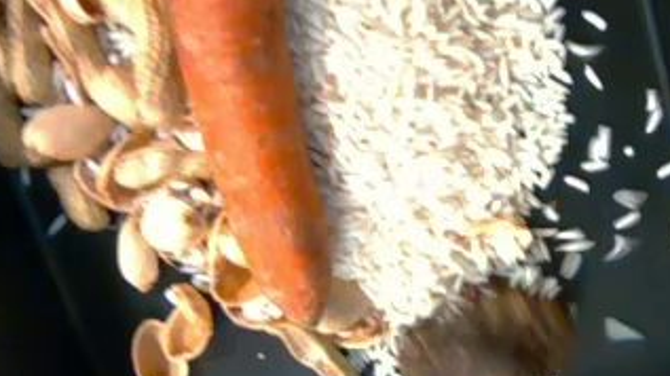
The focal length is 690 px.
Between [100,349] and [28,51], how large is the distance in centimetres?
8.1

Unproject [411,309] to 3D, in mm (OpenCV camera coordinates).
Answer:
(20, 31, 173)

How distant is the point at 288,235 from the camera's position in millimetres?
153

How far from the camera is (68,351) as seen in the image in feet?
0.655

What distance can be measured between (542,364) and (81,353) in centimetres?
12.6

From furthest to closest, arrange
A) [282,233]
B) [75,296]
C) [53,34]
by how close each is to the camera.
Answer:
[75,296]
[53,34]
[282,233]

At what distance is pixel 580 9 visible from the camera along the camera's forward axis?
0.157m

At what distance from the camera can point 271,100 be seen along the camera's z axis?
0.148m

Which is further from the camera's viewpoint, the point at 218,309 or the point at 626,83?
the point at 218,309

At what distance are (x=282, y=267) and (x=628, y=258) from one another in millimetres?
87

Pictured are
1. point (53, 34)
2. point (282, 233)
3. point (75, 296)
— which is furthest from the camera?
point (75, 296)

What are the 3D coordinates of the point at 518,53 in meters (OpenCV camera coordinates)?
(0.044, -0.032, 0.158)

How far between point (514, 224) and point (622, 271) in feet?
0.105

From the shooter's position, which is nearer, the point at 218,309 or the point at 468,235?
the point at 468,235

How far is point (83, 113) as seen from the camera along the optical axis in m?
0.180

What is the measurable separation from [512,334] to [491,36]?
7.5 cm

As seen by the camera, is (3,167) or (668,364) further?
(3,167)

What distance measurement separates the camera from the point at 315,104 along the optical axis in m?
0.160

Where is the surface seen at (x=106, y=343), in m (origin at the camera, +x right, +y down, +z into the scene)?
(-0.061, 0.043, 0.202)

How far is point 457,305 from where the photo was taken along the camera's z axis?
0.560 ft

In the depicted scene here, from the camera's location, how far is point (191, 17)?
14.6 centimetres

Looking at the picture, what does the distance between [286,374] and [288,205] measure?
0.063m

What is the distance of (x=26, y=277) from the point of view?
0.639 feet
